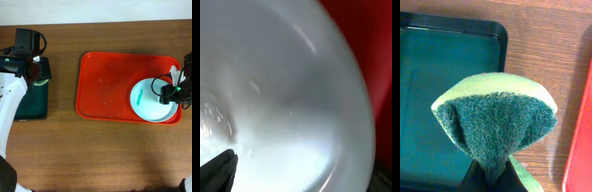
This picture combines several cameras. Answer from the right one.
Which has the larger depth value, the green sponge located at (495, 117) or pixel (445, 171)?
Probably pixel (445, 171).
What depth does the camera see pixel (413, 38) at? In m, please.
I'd estimate 0.282 m.
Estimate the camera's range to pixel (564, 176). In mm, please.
Around 271 mm.
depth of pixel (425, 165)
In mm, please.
About 273 mm.
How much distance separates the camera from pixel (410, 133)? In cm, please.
Somewhere near 27.5 cm.
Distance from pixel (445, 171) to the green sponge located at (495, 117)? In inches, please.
They're about 9.8 in apart.
